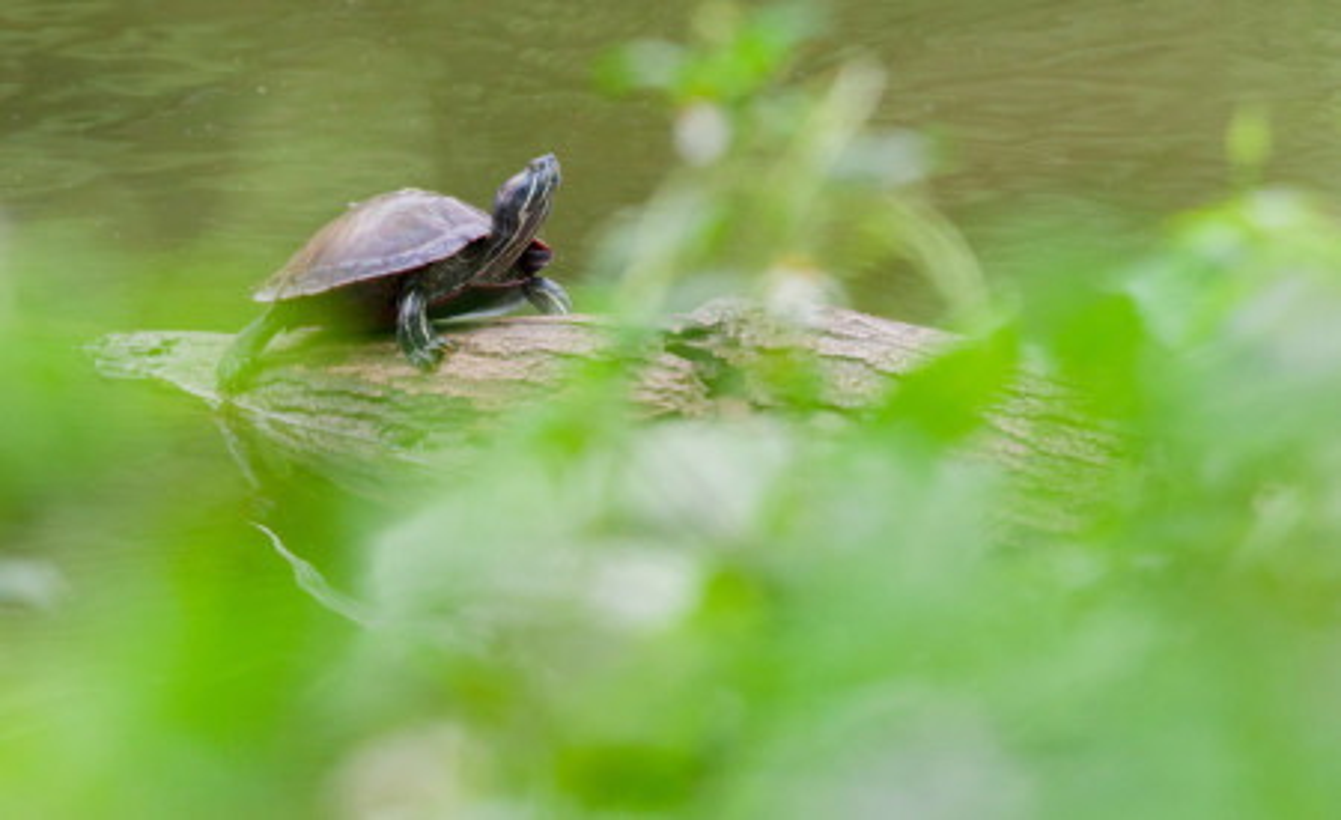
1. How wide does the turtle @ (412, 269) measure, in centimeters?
15.7 cm.
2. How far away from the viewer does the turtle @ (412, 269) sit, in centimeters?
251.8 cm.
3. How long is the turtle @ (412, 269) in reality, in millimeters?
316 mm.
